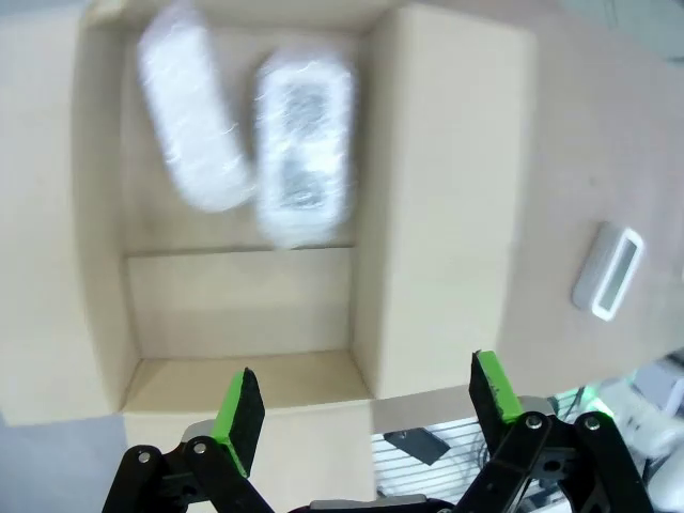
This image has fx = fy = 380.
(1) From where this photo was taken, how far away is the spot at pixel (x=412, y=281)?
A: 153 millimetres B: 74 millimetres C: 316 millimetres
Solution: C: 316 millimetres
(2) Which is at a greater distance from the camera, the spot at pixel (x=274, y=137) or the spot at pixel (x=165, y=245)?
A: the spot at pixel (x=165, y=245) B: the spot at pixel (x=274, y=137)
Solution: A: the spot at pixel (x=165, y=245)
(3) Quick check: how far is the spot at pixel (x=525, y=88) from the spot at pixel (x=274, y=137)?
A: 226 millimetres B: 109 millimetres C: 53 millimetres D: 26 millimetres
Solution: A: 226 millimetres
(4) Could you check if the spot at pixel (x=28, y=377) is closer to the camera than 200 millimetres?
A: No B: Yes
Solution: A: No
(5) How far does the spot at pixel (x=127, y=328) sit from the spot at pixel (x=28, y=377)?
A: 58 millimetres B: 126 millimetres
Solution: B: 126 millimetres
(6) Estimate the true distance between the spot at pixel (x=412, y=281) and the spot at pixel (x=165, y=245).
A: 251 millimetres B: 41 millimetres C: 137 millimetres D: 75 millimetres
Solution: A: 251 millimetres
